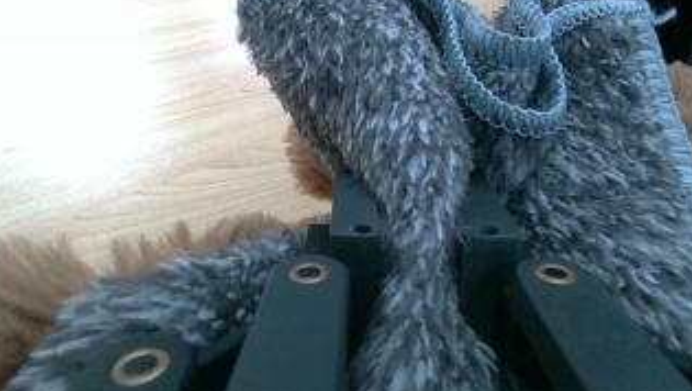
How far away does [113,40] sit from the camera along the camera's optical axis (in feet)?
1.03

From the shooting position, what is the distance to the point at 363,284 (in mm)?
82

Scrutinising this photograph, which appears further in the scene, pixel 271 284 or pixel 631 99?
pixel 631 99

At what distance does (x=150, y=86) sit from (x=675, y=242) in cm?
27.6

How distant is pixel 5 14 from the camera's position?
317 mm

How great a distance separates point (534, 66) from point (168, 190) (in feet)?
0.59

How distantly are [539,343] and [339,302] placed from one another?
2.8 cm

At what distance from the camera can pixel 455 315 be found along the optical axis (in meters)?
0.08

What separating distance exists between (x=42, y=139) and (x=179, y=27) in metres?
0.14

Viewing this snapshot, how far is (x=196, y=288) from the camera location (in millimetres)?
91

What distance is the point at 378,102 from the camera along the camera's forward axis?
3.73 inches

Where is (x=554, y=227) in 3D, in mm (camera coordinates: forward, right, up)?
(97, 44, -7)

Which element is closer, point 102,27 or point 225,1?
point 102,27

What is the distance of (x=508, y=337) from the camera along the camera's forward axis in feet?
0.25

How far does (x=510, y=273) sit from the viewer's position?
0.261 ft

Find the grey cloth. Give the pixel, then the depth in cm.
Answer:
[427, 157], 8.9 cm

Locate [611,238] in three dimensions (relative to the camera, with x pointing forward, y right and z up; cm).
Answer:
(9.2, 5.3, -0.9)
